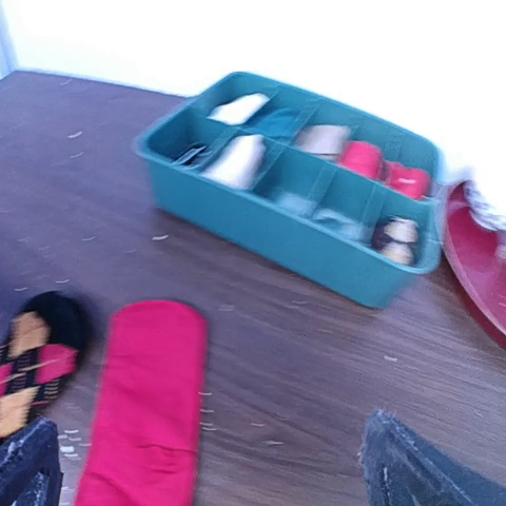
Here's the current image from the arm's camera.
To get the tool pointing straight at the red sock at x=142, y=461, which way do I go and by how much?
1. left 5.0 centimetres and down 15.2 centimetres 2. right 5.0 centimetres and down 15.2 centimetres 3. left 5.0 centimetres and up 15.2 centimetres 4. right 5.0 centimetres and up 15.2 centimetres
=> 1
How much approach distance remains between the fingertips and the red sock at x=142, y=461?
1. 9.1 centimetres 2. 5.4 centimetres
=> 1
